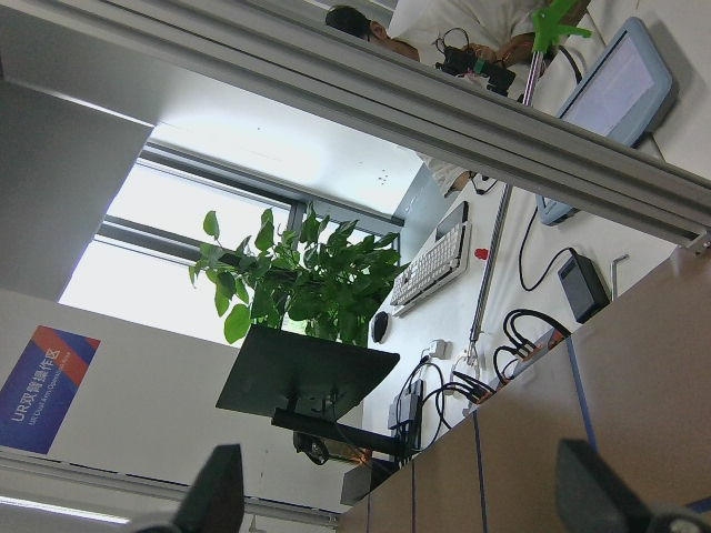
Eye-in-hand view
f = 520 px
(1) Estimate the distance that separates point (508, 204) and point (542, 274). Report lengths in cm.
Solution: 16.8 centimeters
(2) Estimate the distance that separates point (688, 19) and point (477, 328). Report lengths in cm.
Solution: 60.7 centimeters
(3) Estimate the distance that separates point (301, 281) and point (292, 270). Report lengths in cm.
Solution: 10.7 centimeters
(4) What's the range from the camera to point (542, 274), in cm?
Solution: 89.9 centimeters
